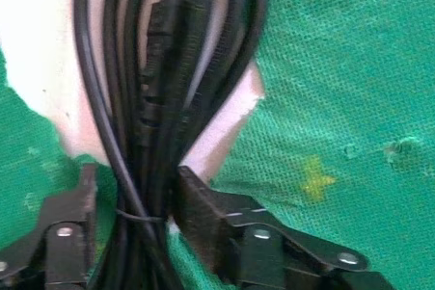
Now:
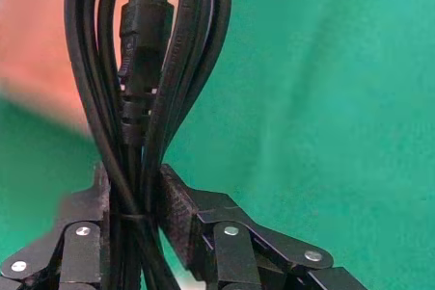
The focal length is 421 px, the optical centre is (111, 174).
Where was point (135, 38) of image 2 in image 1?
moved
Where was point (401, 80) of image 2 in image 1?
out of view
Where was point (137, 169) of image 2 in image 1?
moved
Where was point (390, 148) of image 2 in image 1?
out of view
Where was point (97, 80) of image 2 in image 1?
moved
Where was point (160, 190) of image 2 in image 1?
on the gripper
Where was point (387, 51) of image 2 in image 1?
out of view
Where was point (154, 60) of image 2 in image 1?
moved
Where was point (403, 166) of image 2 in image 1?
out of view
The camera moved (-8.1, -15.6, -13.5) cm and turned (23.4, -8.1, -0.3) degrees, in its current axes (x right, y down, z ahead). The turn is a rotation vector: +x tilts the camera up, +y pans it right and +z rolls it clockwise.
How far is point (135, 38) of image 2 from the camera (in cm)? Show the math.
Same point in image 1: it moved, so can't triangulate
Depth ≈ 14.0 cm
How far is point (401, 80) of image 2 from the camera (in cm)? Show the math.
Same point in image 1: out of view, so can't triangulate
Depth ≈ 29.6 cm
